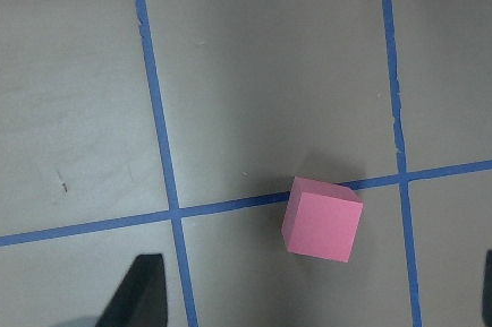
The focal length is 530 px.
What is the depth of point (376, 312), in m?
0.569
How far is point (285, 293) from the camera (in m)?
0.556
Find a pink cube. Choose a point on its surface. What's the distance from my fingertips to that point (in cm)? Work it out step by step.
Where the fingertips would meet: at (322, 262), depth ≈ 15.9 cm
Pink cube: at (323, 209), depth ≈ 48.4 cm
Forward = object depth − fingertip depth = 48.4 − 15.9 = 32.5 cm
Right of the fingertips ≈ 2.4 cm
Down from the fingertips ≈ 3.1 cm
Total distance = √(forward² + right² + down²) = √(32.5² + 2.4² + 3.1²) = 32.7 cm
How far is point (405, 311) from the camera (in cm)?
57.3
